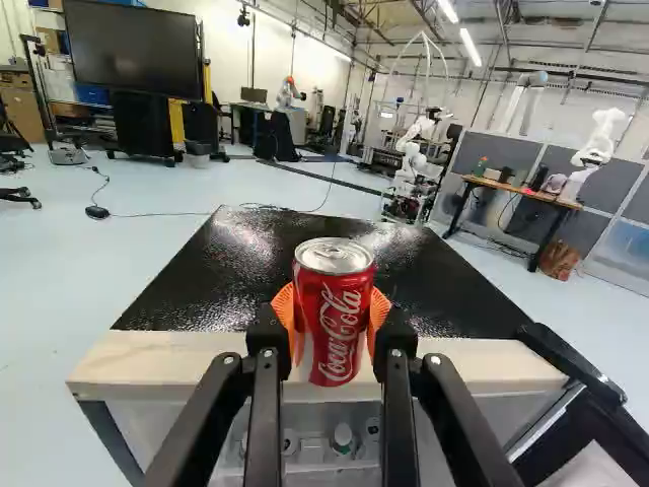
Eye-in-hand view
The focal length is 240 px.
**Depth estimate for pixel (285, 108), please. Measure in feet.**
19

**distance camera pixel (131, 205)
Measure in feet.**
7

**Need depth of pixel (582, 319) from the camera. Measure in feet.**
6

**I wonder if pixel (502, 268) is further away from the camera than pixel (143, 332).**
yep

